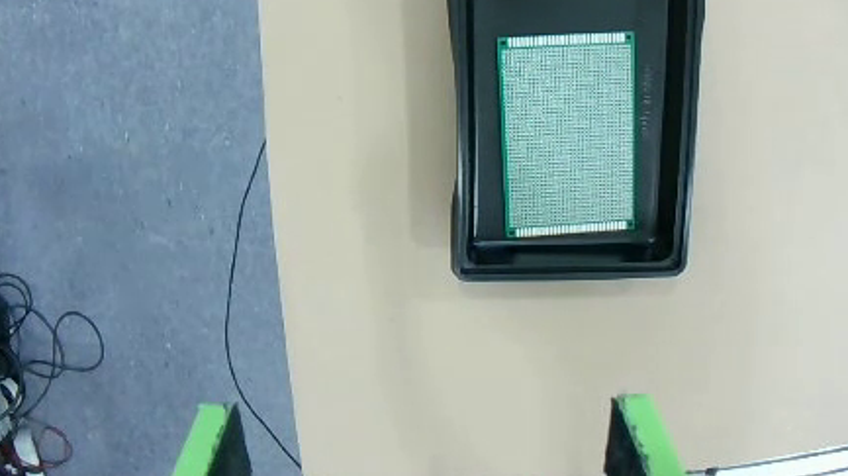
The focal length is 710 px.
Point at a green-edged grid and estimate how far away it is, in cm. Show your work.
Position in the image: (568, 83)
Edges: (565, 33), (574, 233)
Size in the image = √((574 − 565)² + (233 − 33)²) = 200 px
Actual size ≈ 12.0 cm
Distance = focal length × actual size / size in the image = 710 × 12.0 / 200 = 42.6 cm
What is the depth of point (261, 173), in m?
1.296
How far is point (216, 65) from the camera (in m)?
1.238
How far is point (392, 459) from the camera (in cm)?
47.1
